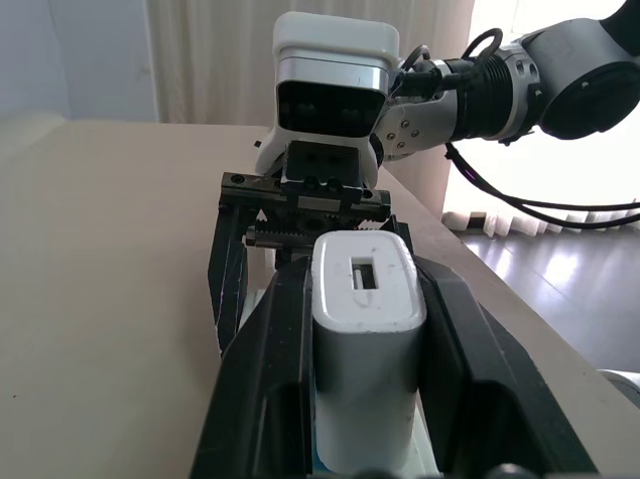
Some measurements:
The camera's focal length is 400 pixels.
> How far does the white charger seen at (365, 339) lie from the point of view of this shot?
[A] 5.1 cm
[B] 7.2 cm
B
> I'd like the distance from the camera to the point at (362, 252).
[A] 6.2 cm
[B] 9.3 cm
B
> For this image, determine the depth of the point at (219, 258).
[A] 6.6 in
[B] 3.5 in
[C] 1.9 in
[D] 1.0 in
A
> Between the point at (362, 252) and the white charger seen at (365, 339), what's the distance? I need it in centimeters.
2.6 cm.
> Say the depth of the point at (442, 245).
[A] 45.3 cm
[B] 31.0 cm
B
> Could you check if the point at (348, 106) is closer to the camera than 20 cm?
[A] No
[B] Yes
B
